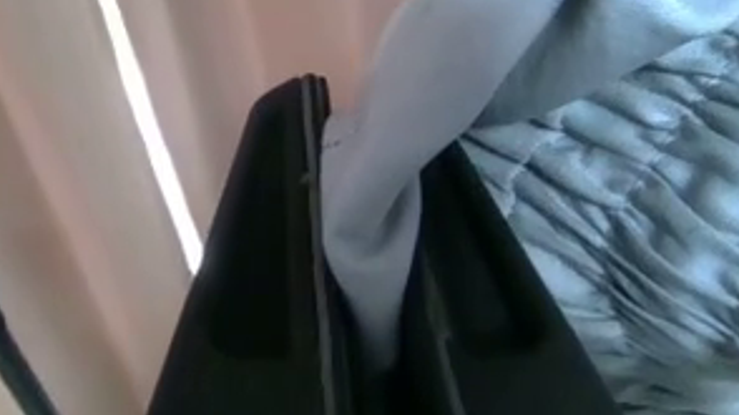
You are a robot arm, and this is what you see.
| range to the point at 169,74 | 0.69 meters |
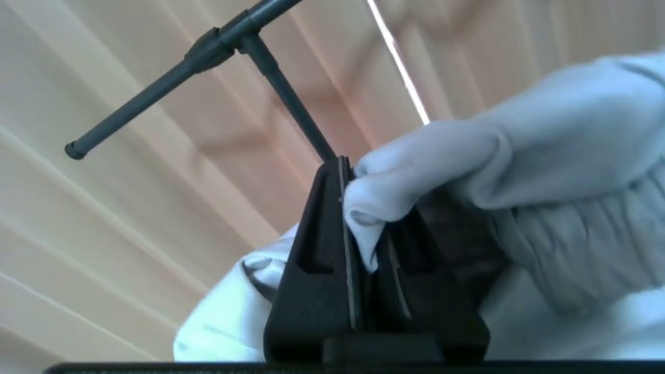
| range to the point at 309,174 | 0.76 meters |
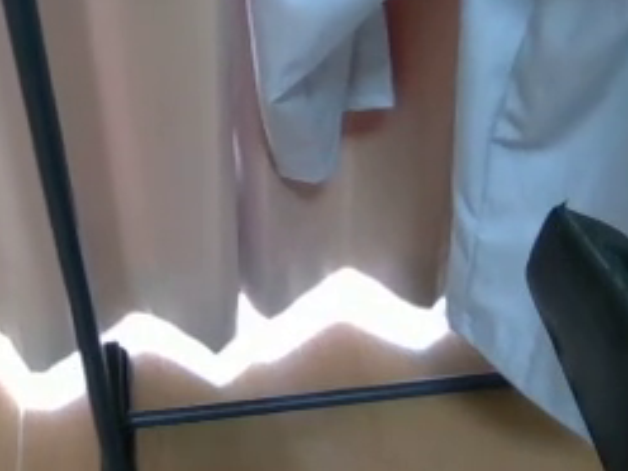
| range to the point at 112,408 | 0.78 meters |
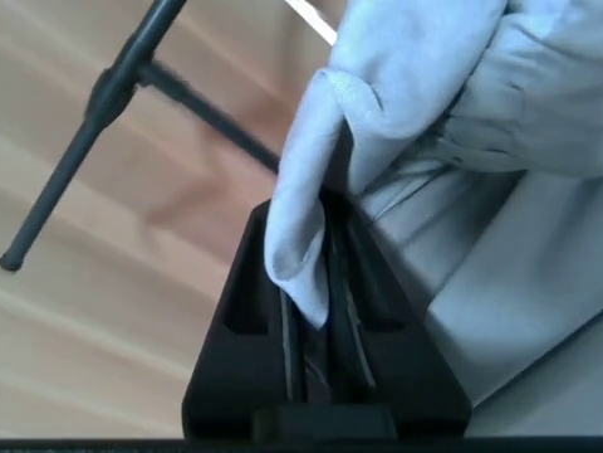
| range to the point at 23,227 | 0.45 meters |
